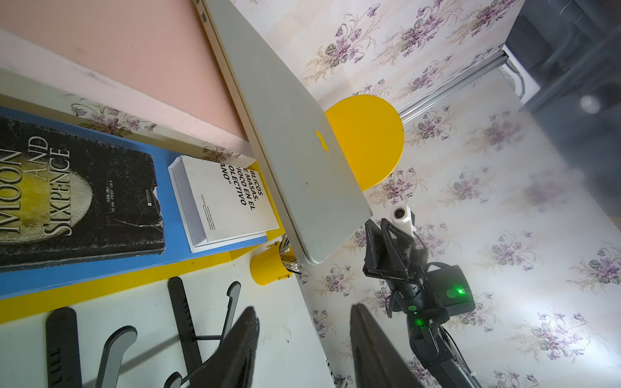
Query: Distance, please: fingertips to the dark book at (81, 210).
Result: 30.6 cm
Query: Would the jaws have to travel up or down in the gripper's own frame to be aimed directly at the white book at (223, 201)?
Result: down
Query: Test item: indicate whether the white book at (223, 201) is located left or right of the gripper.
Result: left
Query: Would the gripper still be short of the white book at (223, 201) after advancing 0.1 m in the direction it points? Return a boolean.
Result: true
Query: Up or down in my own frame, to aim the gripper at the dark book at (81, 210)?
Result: down
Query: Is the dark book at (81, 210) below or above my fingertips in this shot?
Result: above
